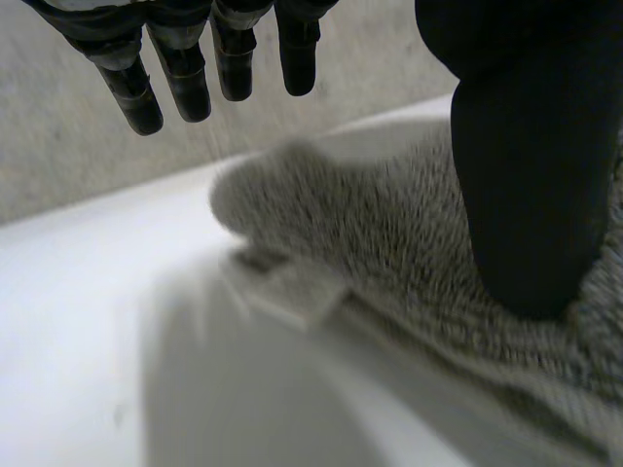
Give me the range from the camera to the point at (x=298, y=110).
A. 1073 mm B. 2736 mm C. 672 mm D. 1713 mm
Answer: C
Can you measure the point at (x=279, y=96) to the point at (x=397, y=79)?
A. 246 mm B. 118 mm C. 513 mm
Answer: A
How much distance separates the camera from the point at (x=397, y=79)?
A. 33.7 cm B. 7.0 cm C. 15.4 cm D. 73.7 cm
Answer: D
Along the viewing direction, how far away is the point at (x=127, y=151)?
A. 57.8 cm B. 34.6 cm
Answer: A
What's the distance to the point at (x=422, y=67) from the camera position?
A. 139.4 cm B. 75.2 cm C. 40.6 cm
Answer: B
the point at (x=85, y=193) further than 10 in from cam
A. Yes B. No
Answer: A
